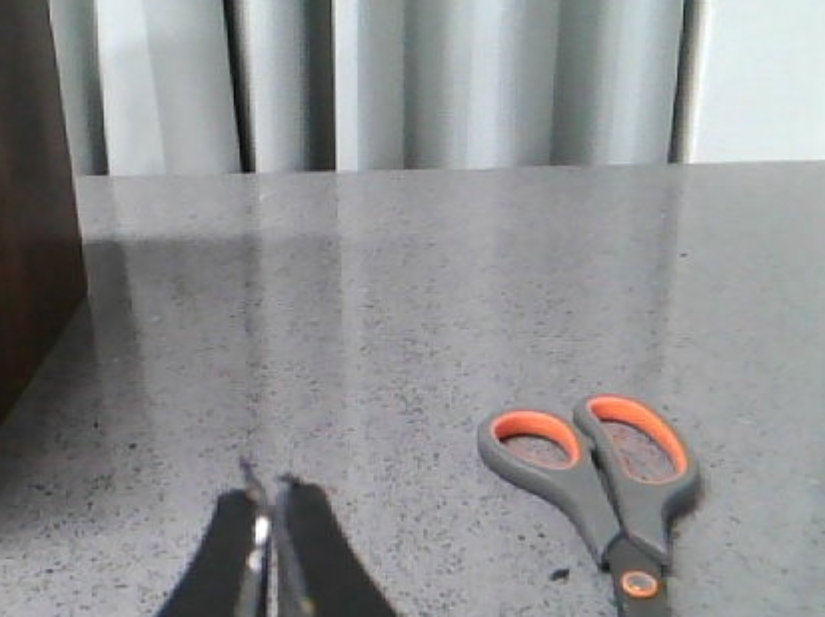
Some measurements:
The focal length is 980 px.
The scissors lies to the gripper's right.
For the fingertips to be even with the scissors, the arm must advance 169mm.
